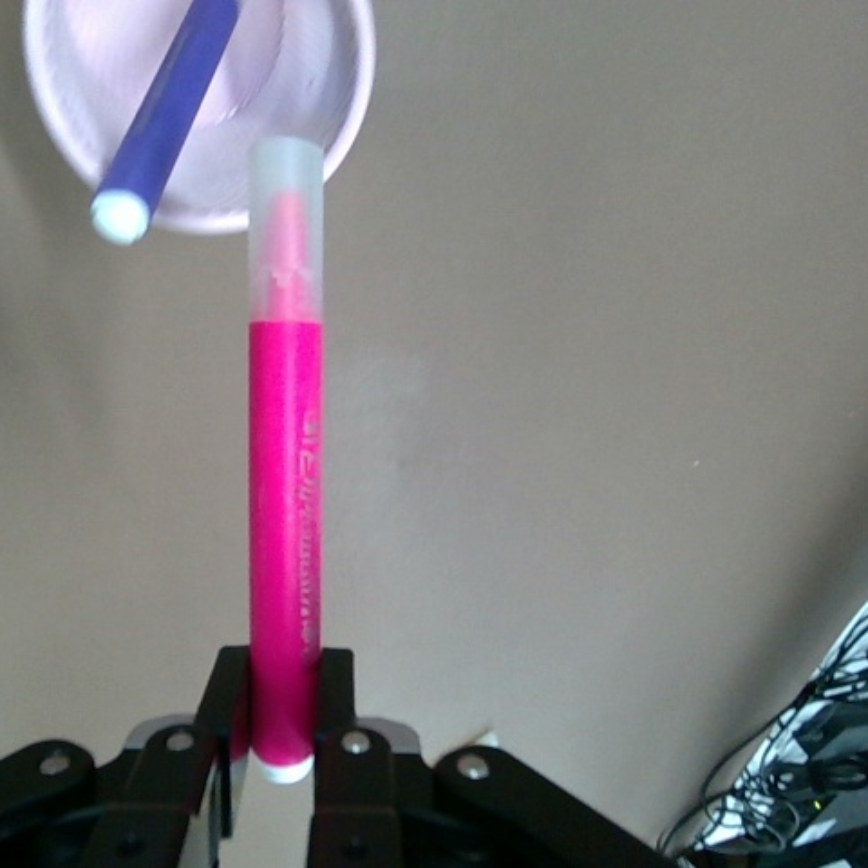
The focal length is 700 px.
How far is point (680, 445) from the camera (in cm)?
49.4
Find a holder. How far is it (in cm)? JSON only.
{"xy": [331, 109], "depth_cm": 21.3}
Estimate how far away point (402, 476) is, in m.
0.436
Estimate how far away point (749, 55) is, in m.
0.330
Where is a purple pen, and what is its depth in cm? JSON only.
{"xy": [165, 113], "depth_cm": 19.6}
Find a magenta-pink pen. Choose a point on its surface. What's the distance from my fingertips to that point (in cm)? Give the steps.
Where the fingertips would meet: pixel (289, 691), depth ≈ 16.4 cm
Magenta-pink pen: pixel (290, 545), depth ≈ 13.7 cm
Forward = object depth - fingertip depth = 13.7 - 16.4 = -2.7 cm
Right of the fingertips ≈ 0.2 cm
Down from the fingertips ≈ -3.9 cm
Distance = √(forward² + right² + down²) = √((-2.7)² + 0.2² + (-3.9)²) = 4.7 cm
